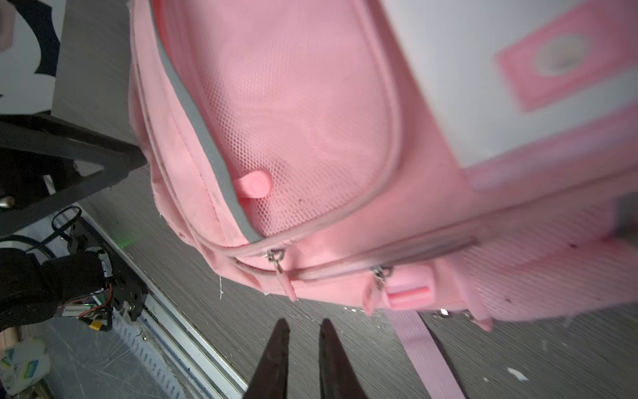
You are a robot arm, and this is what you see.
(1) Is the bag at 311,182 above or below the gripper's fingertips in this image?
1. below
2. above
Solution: 2.
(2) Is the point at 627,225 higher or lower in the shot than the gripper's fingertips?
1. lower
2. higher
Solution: 2.
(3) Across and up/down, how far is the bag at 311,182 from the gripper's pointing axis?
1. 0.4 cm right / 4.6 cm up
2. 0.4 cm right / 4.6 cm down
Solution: 1.
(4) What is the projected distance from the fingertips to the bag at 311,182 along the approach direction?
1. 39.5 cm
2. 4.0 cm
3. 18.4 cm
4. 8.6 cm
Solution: 2.
